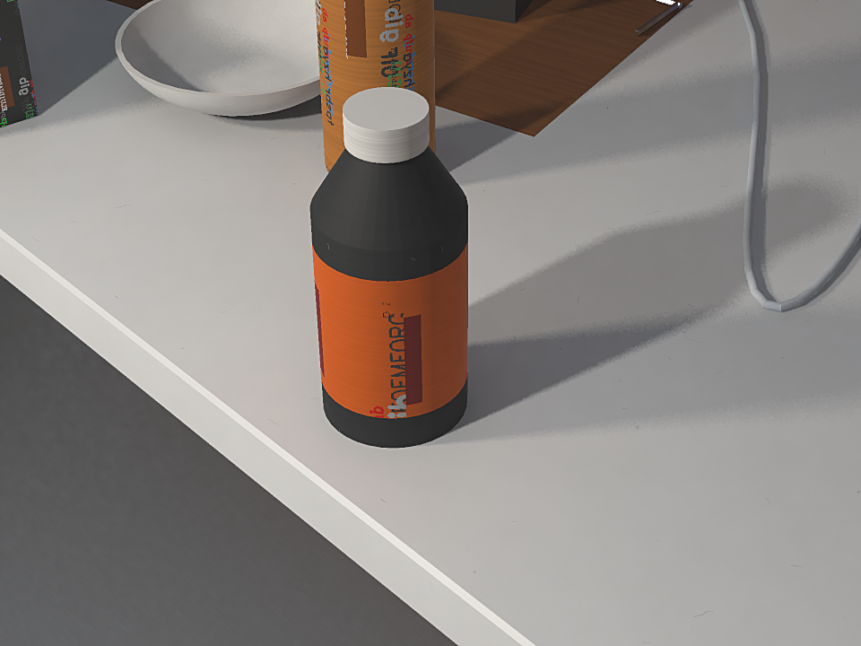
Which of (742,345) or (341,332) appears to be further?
(742,345)

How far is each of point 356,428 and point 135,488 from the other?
111.2 centimetres

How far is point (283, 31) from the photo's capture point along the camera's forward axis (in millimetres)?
872

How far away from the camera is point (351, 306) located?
0.581 meters

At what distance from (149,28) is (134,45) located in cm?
1.9

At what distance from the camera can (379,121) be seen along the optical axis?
554 mm

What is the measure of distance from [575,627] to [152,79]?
379mm

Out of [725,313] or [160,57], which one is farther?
[160,57]

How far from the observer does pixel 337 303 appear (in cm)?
58.5

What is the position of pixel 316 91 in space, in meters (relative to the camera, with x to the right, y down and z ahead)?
(-0.056, -0.114, 0.798)

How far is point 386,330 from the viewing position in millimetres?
584

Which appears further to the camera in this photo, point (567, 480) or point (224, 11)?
point (224, 11)

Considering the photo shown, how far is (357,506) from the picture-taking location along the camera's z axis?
1.946 ft

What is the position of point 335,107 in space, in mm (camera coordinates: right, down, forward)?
(-43, -98, 736)

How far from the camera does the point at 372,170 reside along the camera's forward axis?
1.838 feet

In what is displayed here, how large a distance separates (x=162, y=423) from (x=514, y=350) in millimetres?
1153

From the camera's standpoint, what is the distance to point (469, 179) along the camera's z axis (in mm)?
769

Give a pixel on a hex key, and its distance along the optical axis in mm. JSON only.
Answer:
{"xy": [659, 16], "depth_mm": 893}
